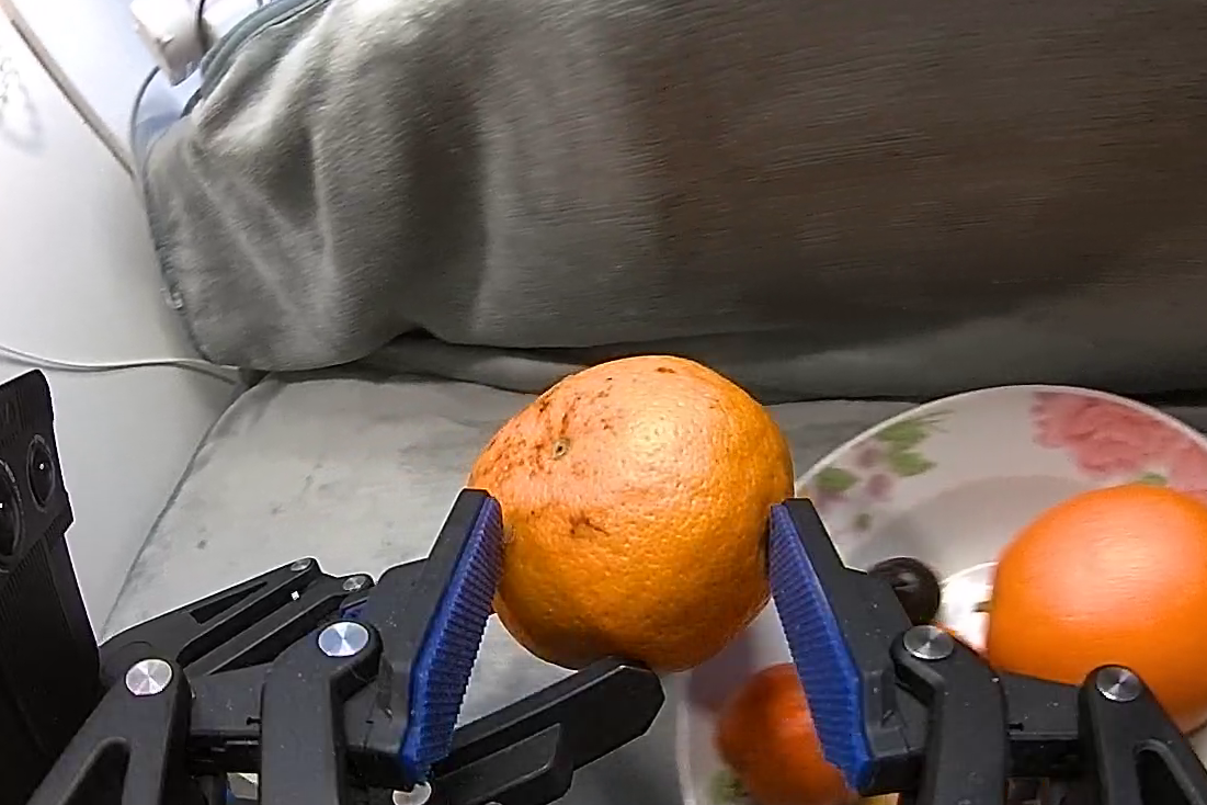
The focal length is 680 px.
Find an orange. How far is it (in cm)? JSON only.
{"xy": [636, 482], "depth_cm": 11.6}
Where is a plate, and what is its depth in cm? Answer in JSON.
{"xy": [941, 482], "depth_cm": 18.9}
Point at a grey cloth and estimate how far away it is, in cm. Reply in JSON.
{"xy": [1093, 76], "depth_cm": 11.7}
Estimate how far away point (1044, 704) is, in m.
0.07
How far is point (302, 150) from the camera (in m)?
0.26
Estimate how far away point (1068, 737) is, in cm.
5.9
